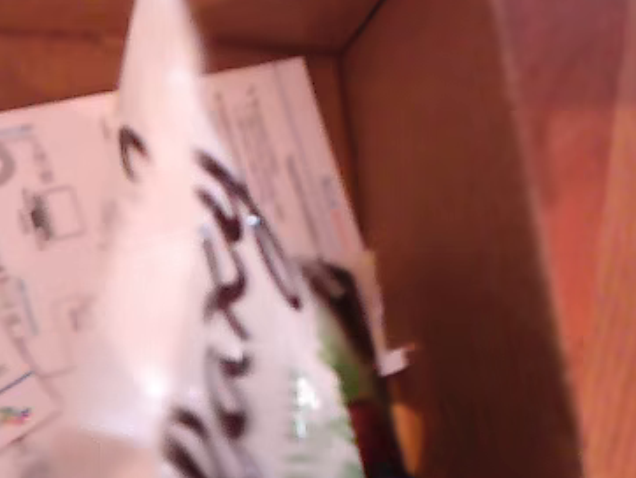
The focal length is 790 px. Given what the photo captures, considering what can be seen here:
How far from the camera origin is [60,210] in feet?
0.551

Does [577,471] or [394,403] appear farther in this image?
[394,403]

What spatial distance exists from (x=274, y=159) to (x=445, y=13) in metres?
0.051

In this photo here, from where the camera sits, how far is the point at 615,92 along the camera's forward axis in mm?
235

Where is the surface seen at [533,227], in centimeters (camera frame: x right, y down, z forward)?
(3.6, -0.2, 13.8)

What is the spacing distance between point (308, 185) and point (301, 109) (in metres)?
0.019

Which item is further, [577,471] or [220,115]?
[220,115]

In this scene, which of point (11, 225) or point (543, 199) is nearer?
point (11, 225)

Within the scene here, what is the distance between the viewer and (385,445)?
0.590 ft

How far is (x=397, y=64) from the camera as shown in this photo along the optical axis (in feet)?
0.587

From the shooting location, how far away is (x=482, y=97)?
151 millimetres

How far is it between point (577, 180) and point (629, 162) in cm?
1.9

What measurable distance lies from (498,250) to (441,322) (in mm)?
24

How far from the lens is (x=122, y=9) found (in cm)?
17.5

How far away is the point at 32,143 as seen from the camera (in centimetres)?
17.0

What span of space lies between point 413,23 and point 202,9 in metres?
0.046

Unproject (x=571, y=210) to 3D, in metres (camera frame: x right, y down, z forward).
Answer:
(0.067, -0.007, 0.218)

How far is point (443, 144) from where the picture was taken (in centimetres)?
16.3

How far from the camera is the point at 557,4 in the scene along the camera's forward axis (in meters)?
0.237

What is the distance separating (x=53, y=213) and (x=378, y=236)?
74 millimetres

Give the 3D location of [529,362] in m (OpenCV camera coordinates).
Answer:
(0.037, 0.022, 0.140)
